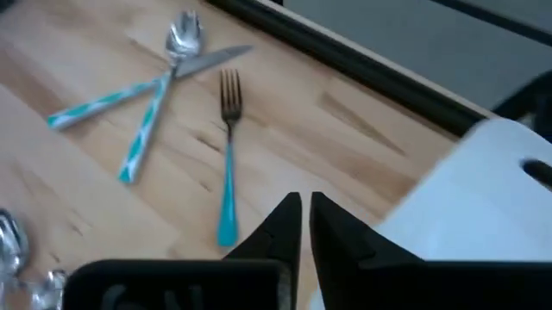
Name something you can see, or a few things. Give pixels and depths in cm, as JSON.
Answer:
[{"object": "lone fork", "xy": [229, 147], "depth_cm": 27.3}]

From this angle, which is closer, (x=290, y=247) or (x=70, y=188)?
(x=290, y=247)

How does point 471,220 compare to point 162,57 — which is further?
point 162,57

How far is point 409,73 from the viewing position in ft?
0.93

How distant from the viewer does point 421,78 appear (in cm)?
28.1

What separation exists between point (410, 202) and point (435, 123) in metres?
0.09

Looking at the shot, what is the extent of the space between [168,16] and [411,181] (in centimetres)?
33.6

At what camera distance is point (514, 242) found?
0.729 ft

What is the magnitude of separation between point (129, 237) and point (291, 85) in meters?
0.21

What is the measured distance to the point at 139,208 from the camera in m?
0.26

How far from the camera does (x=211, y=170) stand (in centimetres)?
26.6

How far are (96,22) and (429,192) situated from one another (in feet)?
1.40

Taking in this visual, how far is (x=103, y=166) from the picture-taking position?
0.27 metres

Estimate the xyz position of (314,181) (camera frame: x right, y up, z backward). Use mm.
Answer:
(31, -24, -257)

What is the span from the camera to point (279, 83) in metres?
0.30

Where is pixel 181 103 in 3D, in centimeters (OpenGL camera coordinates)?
(-10.5, 5.5, -29.6)

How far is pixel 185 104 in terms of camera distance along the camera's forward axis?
295 mm
